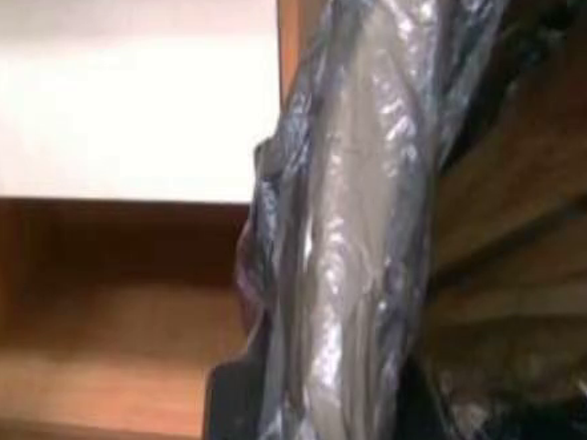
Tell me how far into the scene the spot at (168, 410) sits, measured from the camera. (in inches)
26.5 in.
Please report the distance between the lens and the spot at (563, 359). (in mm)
224 mm.
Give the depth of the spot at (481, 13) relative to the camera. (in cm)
12.7 cm.
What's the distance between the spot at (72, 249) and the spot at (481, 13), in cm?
81.7 cm.
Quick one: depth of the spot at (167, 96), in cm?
48.9 cm.
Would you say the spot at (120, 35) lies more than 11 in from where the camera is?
Yep.
